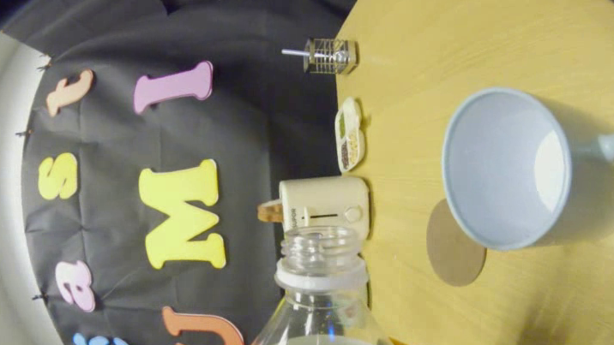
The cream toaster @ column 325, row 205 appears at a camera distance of 45 cm.
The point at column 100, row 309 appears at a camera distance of 71 cm.
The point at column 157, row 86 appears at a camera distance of 77 cm.
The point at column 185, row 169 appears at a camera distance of 76 cm.
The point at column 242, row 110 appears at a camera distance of 77 cm.
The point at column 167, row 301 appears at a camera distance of 73 cm.
